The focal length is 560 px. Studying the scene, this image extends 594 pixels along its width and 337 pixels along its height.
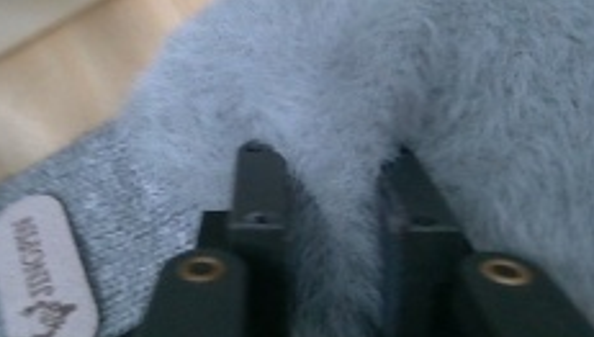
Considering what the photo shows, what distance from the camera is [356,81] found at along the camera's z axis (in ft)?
0.28

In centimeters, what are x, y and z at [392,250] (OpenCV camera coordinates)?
(1.3, 1.1, 7.6)

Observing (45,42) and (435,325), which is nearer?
(435,325)

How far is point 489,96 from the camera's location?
8.4 centimetres

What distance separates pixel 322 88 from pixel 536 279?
0.04m

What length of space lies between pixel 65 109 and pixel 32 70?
0.073 feet

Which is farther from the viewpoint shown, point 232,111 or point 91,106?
point 91,106

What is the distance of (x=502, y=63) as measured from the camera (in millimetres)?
84

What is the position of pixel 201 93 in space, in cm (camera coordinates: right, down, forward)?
(-1.6, -1.3, 9.4)

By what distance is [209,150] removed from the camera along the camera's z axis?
0.299 feet

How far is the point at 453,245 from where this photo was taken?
0.242ft

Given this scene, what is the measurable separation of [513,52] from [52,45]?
0.17 meters

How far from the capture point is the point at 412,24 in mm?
86

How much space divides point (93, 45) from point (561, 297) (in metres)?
0.18

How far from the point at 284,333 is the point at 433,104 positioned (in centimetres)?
4.0

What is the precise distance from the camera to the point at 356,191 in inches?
3.24

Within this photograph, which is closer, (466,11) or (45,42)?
(466,11)

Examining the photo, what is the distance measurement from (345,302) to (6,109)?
0.544ft

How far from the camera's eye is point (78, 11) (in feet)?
0.65

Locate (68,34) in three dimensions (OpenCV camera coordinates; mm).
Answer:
(-86, -50, 202)

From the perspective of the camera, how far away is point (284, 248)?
2.94 inches
